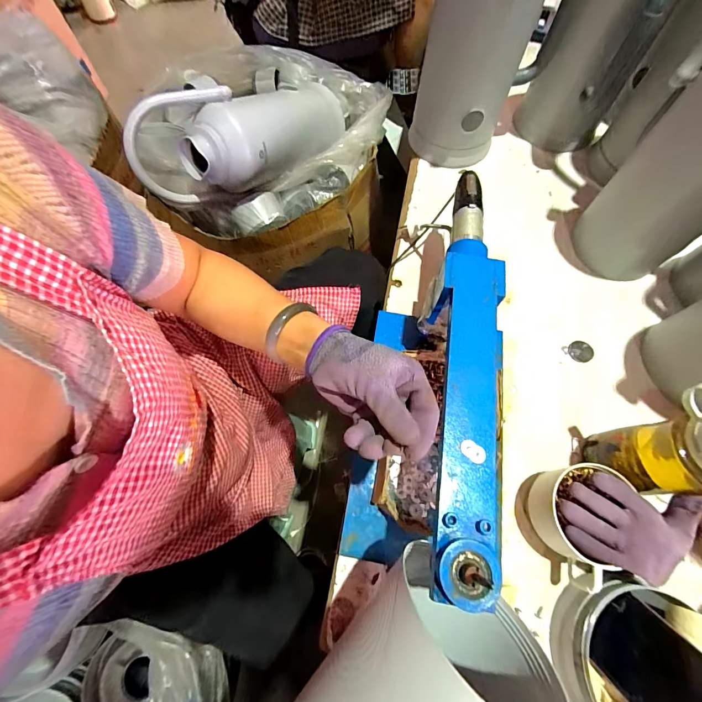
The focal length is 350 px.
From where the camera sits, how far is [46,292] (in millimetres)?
219

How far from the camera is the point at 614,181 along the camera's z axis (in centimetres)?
55.8

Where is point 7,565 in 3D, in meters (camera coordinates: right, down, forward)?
(-0.198, 0.123, 0.202)

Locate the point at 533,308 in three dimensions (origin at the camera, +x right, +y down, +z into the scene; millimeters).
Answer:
(305, -72, 589)

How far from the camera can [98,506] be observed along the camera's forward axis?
0.799ft

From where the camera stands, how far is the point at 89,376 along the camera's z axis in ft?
0.823

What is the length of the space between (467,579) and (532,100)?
825 millimetres

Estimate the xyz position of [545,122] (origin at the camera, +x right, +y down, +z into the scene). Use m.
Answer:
(0.382, -0.449, 0.691)

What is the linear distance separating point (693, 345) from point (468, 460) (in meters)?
0.425

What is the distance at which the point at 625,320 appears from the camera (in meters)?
0.578

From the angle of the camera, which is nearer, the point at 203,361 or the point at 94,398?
the point at 94,398

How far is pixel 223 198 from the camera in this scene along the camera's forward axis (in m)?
0.747

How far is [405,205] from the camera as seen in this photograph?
0.664m

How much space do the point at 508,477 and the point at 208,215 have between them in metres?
0.779

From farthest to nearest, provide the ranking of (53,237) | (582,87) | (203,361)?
(582,87), (203,361), (53,237)

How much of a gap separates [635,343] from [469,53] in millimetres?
542

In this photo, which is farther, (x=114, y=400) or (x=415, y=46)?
(x=415, y=46)

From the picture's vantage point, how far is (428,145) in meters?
0.693

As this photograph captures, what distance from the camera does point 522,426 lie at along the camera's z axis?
1.686ft

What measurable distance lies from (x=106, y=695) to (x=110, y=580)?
515mm

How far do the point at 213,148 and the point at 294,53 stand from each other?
1.806ft

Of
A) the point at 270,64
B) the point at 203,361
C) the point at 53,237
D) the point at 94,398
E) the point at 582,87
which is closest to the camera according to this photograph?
the point at 53,237

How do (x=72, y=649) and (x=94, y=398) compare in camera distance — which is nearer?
(x=94, y=398)
